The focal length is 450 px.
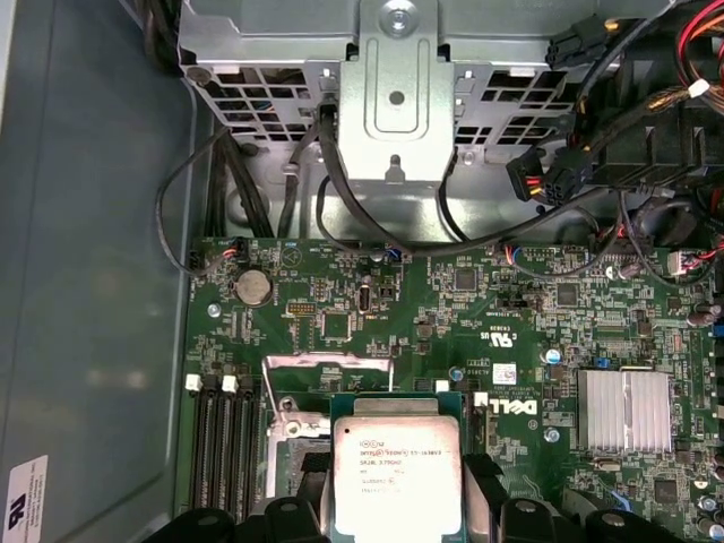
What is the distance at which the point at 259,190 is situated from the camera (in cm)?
28.7

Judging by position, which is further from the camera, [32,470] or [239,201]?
[239,201]

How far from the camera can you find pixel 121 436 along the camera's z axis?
0.203 meters

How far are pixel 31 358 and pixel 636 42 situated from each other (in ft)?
0.845

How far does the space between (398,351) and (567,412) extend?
100mm

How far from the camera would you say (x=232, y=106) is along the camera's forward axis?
9.26 inches

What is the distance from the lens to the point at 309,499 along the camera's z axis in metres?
0.103

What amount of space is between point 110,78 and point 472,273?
0.661ft

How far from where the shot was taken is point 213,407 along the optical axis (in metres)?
0.252

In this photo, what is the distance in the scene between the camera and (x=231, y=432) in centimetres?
25.1

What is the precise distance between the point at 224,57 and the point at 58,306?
12.3 cm

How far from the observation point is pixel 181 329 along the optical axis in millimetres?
259

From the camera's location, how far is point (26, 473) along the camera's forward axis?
148 mm

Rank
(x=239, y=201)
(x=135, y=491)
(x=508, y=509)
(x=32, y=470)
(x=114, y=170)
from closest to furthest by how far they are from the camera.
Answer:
(x=508, y=509), (x=32, y=470), (x=114, y=170), (x=135, y=491), (x=239, y=201)

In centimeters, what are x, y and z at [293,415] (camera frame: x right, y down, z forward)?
(-3.6, 7.5, 24.3)

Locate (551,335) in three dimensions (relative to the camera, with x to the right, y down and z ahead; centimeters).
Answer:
(10.9, 3.3, 25.4)

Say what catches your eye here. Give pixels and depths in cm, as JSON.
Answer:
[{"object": "cpu cover", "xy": [353, 362], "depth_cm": 25.6}, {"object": "metal drive cage", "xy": [390, 67], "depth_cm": 18.9}]

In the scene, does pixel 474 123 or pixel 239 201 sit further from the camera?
pixel 239 201
